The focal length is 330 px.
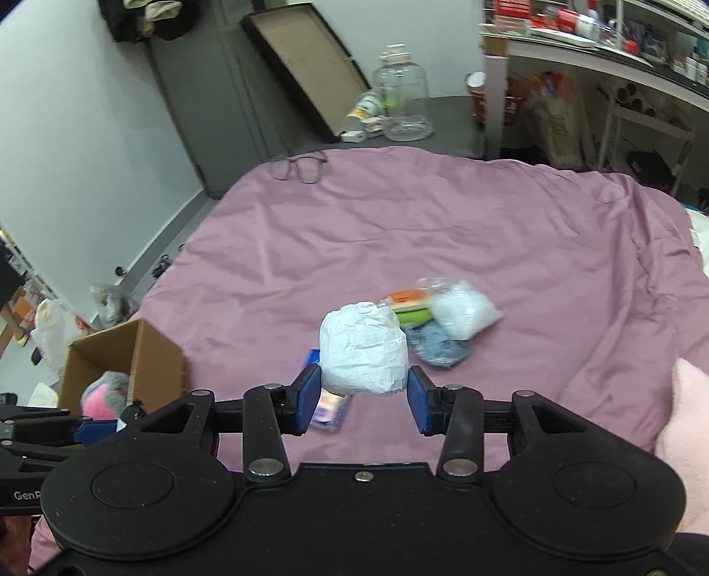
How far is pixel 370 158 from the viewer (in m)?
0.58

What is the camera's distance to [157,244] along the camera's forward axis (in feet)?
4.43

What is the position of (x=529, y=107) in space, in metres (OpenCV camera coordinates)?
(0.444, -0.495, 0.703)

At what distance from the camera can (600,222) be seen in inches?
14.97

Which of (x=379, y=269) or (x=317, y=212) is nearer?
(x=379, y=269)

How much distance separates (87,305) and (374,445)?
1.44 m

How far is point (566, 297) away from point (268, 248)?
15.98 inches

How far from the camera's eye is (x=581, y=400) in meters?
0.23

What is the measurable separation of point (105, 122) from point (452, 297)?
152.3 cm

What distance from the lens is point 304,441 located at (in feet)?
0.93

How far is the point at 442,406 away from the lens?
9.7 centimetres

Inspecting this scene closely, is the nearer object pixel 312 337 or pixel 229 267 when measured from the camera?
pixel 312 337

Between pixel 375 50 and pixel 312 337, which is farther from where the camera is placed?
pixel 375 50

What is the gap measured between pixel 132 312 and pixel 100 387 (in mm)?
1069

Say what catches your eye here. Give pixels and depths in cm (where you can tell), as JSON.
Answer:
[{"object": "clear jar", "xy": [402, 103]}, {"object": "purple bedspread", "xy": [443, 231], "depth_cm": 42.7}]

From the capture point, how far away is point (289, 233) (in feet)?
1.60

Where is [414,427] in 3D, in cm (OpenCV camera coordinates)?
(4.4, 11.8, 26.9)

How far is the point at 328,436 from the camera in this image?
280 millimetres
